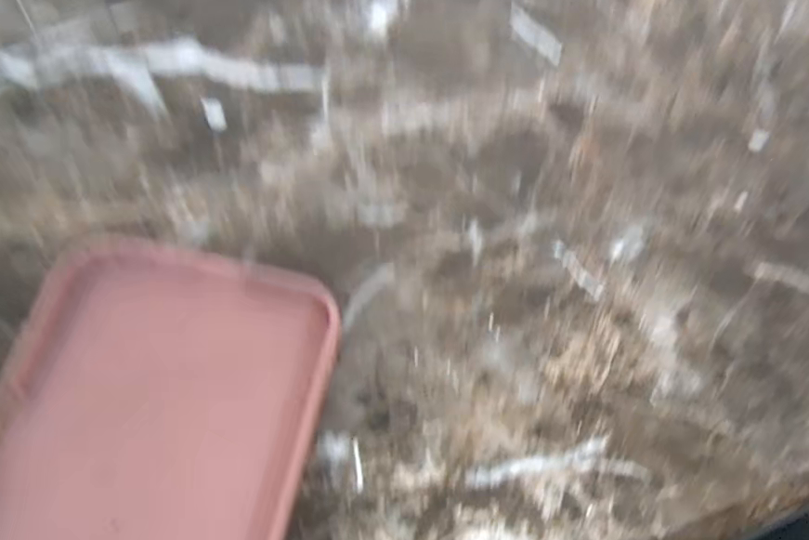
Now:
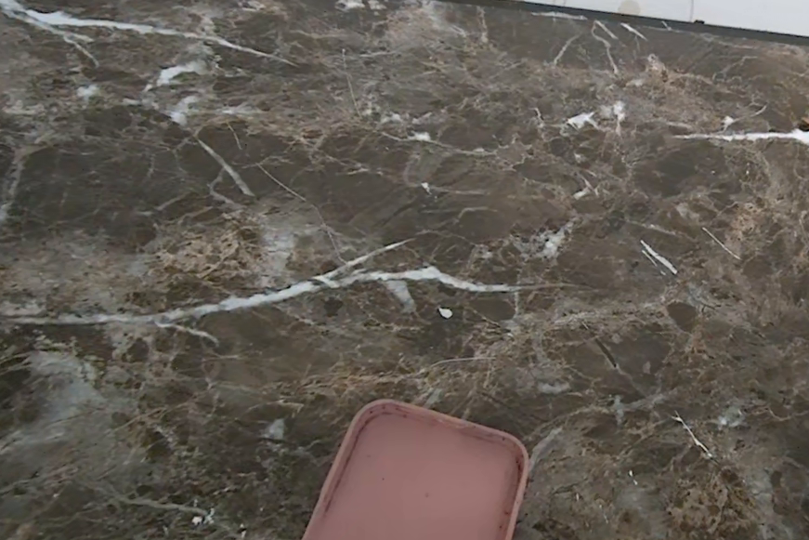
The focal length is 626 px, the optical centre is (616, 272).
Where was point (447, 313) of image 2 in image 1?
[215, 111]
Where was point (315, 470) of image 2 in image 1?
[6, 343]
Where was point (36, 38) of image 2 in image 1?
out of view
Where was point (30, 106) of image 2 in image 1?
out of view
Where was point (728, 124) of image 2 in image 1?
out of view
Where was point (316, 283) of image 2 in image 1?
out of view
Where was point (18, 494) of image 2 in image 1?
out of view
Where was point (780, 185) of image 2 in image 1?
out of view
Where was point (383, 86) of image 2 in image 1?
out of view
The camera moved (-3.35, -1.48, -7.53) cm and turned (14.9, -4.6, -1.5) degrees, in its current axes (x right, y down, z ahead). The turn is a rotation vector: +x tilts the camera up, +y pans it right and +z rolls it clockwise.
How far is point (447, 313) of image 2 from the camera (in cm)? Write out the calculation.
Same point in image 1: (215, 111)
Lens distortion: small, but non-square pixels can throw off triangulation
Depth ≈ 29.7 cm
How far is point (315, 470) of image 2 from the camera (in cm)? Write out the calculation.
Same point in image 1: (6, 343)
Lens distortion: small, but non-square pixels can throw off triangulation
Depth ≈ 24.8 cm
